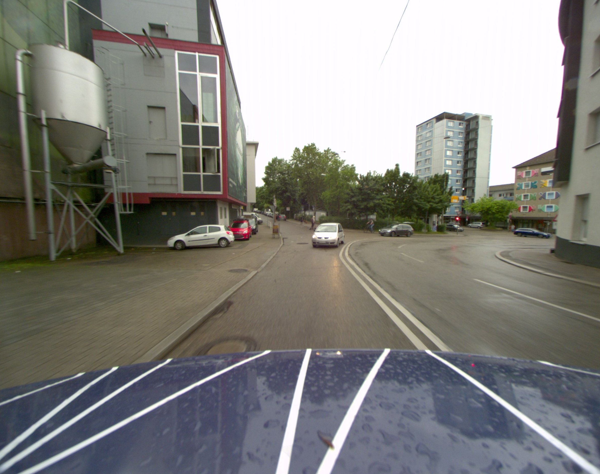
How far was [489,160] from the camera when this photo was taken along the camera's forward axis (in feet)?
214

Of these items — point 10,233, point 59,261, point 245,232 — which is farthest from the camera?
point 245,232

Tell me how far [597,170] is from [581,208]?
2034 millimetres

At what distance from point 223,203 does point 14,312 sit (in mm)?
16589

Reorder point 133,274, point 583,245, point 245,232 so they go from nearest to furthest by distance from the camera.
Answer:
point 133,274
point 583,245
point 245,232

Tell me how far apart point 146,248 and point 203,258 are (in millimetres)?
7346

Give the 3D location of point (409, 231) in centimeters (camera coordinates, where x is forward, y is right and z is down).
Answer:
(2673, 1299, -59)

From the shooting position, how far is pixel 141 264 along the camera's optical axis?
34.4 ft

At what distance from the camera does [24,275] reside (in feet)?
27.3

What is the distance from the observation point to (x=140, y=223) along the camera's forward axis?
54.4 ft

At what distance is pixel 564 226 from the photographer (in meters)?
10.6

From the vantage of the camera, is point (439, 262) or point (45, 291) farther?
point (439, 262)

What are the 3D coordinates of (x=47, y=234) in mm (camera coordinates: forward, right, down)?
(12409, -12829, -154)

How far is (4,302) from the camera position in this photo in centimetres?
515

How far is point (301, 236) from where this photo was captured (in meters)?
24.4

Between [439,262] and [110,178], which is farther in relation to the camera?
[110,178]

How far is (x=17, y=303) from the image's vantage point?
5.10 m

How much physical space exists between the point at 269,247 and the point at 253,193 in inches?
1222

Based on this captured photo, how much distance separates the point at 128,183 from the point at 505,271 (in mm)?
20221

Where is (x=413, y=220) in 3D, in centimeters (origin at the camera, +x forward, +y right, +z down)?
(4160, 2090, -308)

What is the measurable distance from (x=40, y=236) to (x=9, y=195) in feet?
7.14

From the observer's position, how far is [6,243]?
34.7 feet

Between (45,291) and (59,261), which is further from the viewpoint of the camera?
(59,261)
